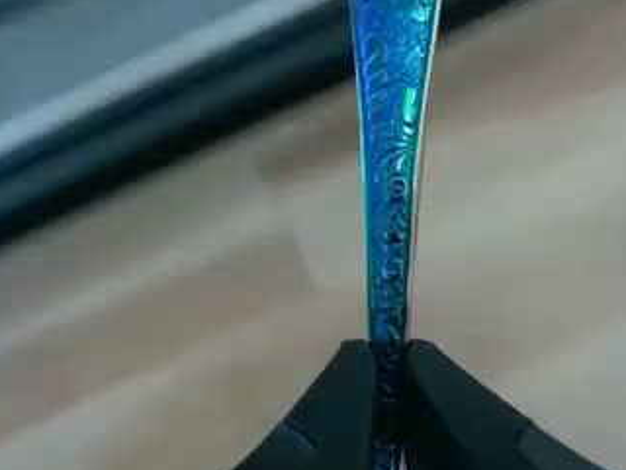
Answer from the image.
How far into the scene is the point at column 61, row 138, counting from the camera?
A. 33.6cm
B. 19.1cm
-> B. 19.1cm
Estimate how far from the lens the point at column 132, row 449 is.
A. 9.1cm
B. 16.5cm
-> B. 16.5cm
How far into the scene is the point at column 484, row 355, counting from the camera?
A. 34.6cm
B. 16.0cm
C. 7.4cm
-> B. 16.0cm
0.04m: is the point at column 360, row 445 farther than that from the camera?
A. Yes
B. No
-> A. Yes
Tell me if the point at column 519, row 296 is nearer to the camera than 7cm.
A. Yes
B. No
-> B. No
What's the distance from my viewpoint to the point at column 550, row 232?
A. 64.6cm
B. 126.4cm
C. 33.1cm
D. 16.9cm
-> D. 16.9cm
